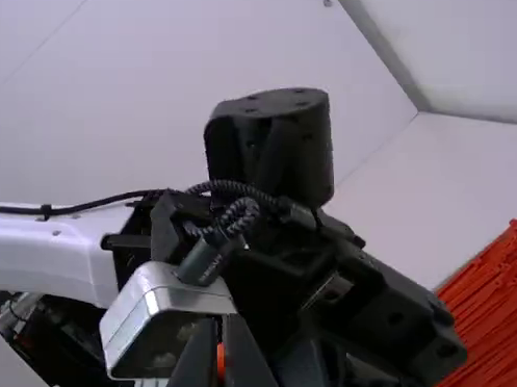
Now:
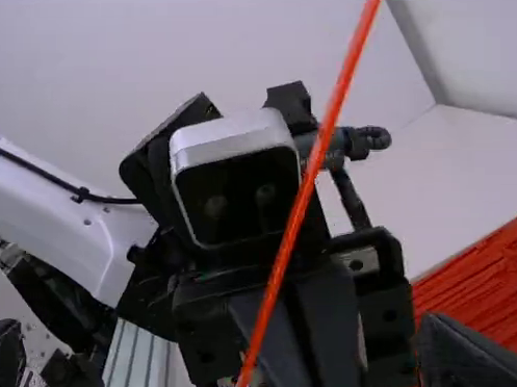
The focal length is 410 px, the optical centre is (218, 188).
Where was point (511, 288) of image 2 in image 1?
[512, 304]
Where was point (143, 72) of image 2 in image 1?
[129, 123]
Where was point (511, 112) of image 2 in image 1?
[491, 115]
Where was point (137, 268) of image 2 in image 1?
moved
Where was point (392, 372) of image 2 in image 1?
moved
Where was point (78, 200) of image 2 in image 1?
moved
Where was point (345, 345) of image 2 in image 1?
moved
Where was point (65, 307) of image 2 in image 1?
[84, 350]
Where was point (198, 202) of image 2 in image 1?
moved
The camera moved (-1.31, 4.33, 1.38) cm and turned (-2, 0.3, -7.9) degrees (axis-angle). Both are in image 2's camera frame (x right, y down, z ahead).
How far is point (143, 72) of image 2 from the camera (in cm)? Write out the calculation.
Same point in image 1: (129, 123)
Lens distortion: small
Without the rotation = (129, 123) rotated by (2, -0.3, 7.9) degrees = (137, 96)
Shift in y = 96 - 72 = 24 px
Pixels from centre = 96 - 188 = -92 px
Depth = (focal length * move down - pixels from centre * move ahead) / shift = (410 * 4.33 - (-92) * 1.38) / 24 = (1775.3 - (-126.96)) / 24 = 1902.26 / 24 = 79.3 cm
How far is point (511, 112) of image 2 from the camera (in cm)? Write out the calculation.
Same point in image 1: (491, 115)
Lens distortion: small
Without the rotation = (491, 115) rotated by (2, -0.3, 7.9) degrees = (498, 139)
Shift in y = 139 - 112 = 27 px
Pixels from centre = 139 - 188 = -49 px
Depth = (focal length * move down - pixels from centre * move ahead) / shift = (410 * 4.33 - (-49) * 1.38) / 27 = (1775.3 - (-67.62)) / 27 = 1842.92 / 27 = 68.3 cm
